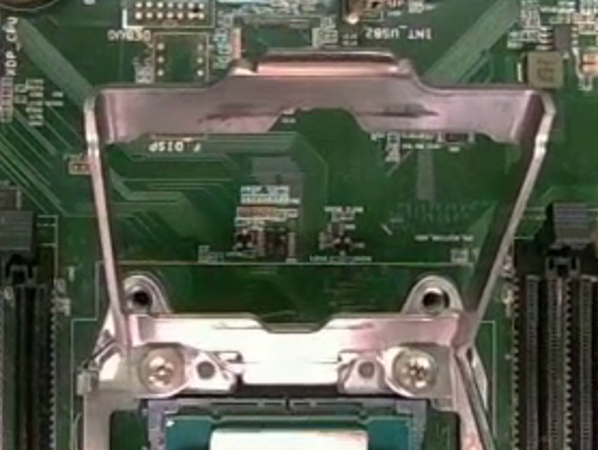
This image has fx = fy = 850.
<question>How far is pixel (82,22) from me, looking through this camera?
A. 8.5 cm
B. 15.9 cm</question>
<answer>B</answer>
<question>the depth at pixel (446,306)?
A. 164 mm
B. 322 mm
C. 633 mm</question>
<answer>A</answer>
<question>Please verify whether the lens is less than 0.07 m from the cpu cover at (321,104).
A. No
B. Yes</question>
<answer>A</answer>
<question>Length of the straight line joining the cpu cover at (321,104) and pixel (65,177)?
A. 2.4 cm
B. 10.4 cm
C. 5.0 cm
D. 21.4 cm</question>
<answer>C</answer>
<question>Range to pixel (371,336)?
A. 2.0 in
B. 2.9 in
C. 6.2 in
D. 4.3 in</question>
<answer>C</answer>
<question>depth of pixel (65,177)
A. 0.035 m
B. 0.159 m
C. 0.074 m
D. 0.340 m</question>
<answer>B</answer>
